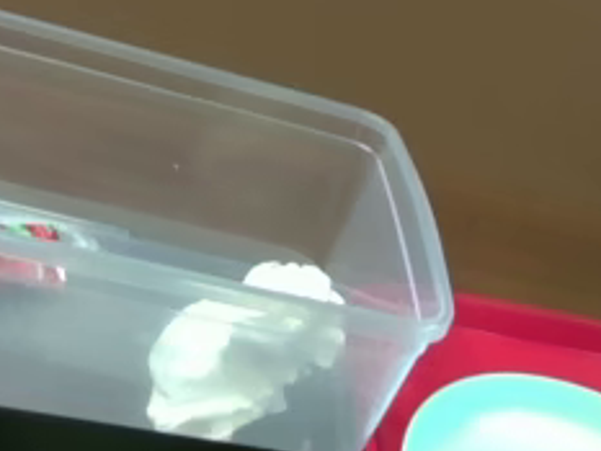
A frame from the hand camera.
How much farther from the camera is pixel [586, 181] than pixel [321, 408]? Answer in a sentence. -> The additional distance from the camera to pixel [586, 181], beyond pixel [321, 408], is 37.6 centimetres.
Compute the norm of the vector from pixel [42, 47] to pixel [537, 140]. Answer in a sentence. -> Pixel [42, 47] and pixel [537, 140] sit about 39.1 centimetres from each other.
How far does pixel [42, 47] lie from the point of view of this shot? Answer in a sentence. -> From the lens, pixel [42, 47] is about 40.1 centimetres away.
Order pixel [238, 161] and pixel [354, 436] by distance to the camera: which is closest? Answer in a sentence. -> Of pixel [238, 161] and pixel [354, 436], the shallower in depth is pixel [354, 436].
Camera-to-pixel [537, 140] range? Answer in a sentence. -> The z-distance from the camera to pixel [537, 140] is 64.4 centimetres.
